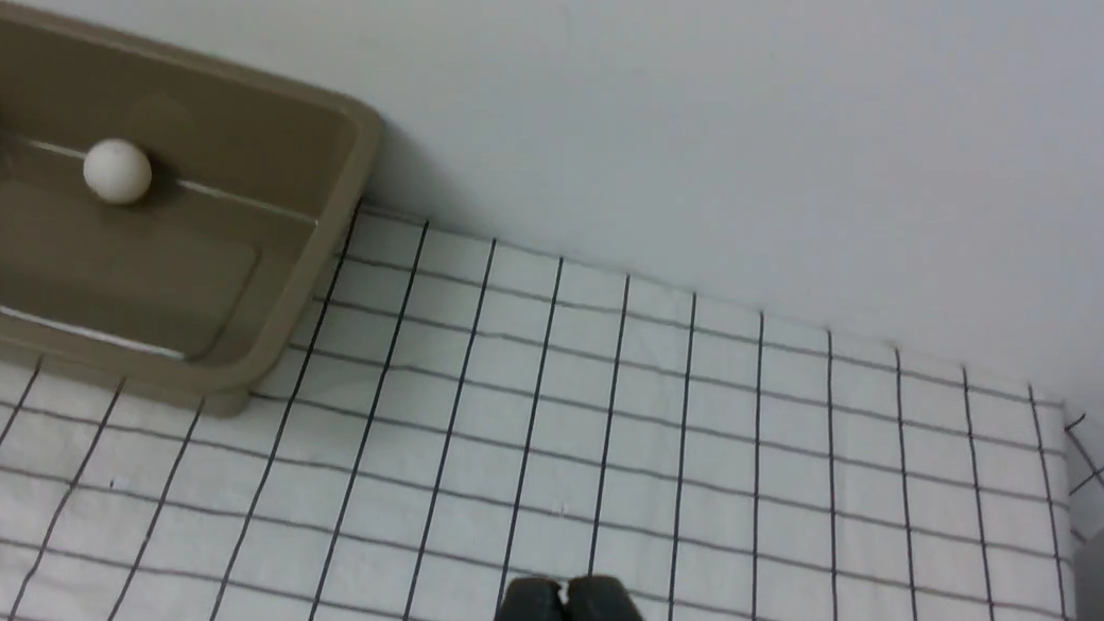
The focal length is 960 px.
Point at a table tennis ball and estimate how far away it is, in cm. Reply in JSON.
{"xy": [116, 168], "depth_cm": 61.2}
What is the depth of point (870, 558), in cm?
57.7
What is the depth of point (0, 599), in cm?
48.7
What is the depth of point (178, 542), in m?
0.516
